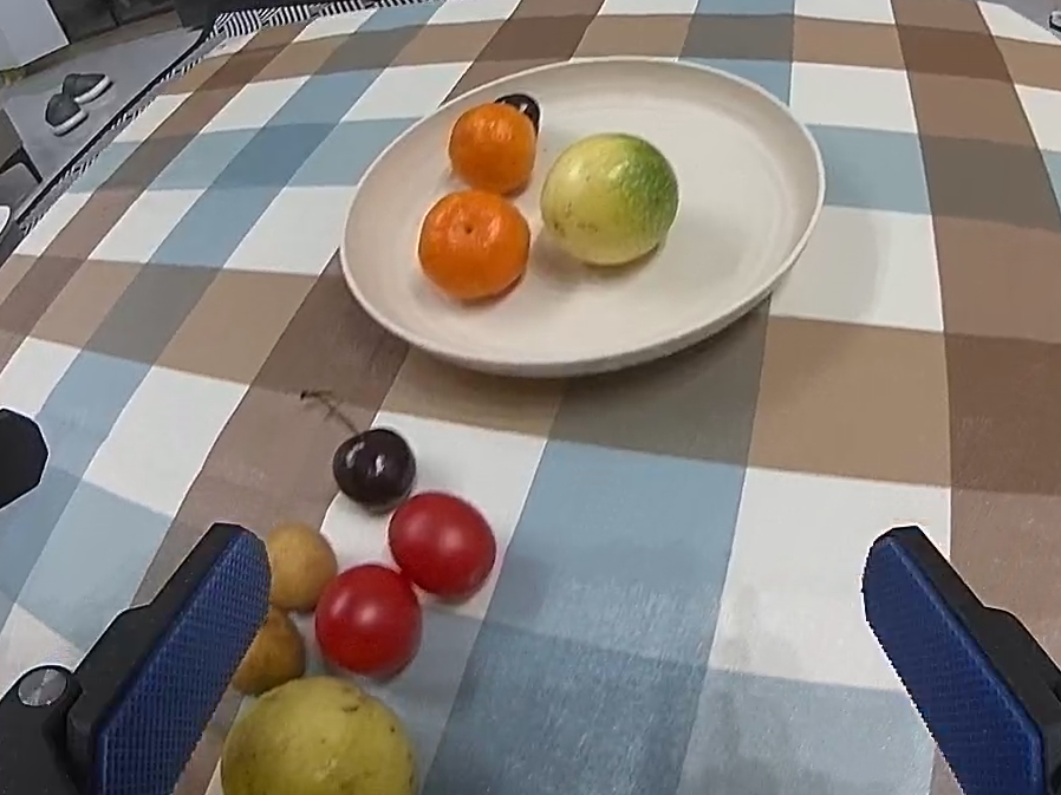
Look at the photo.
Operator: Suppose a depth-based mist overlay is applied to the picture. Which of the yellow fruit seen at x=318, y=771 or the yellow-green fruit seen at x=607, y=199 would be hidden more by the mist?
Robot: the yellow-green fruit
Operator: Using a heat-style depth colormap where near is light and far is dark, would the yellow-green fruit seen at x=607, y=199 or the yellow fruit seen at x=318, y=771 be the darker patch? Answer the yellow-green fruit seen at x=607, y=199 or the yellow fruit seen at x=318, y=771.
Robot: the yellow-green fruit
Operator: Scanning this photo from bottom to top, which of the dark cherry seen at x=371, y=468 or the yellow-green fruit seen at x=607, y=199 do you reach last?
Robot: the yellow-green fruit
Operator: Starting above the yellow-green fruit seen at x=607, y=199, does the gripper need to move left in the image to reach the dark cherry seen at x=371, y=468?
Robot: yes
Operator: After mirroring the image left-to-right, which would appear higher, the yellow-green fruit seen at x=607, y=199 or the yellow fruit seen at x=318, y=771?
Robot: the yellow-green fruit
